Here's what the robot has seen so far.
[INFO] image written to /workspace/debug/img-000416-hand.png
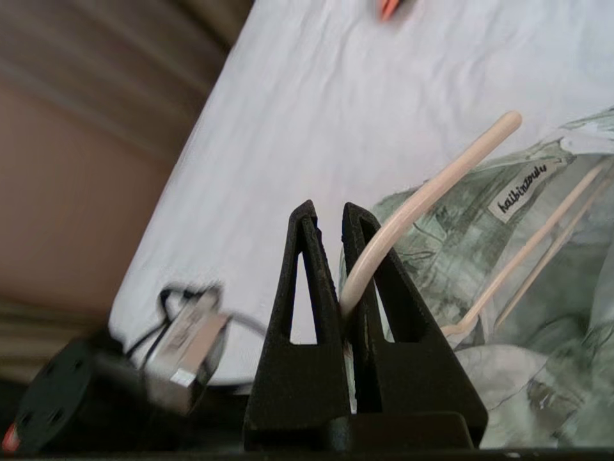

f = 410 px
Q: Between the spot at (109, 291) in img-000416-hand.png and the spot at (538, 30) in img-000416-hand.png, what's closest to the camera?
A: the spot at (538, 30) in img-000416-hand.png
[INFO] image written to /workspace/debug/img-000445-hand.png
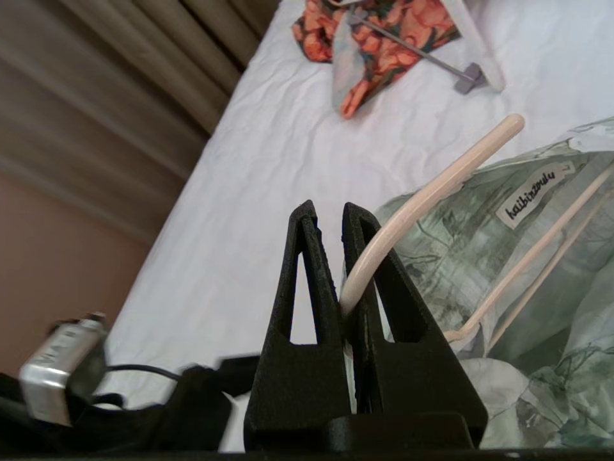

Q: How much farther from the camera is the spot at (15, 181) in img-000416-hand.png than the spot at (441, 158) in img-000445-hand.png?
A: 0.64 m
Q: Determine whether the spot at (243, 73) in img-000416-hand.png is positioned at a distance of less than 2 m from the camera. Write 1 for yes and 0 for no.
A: 1
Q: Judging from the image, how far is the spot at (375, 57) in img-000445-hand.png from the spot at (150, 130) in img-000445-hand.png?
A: 1.09 m
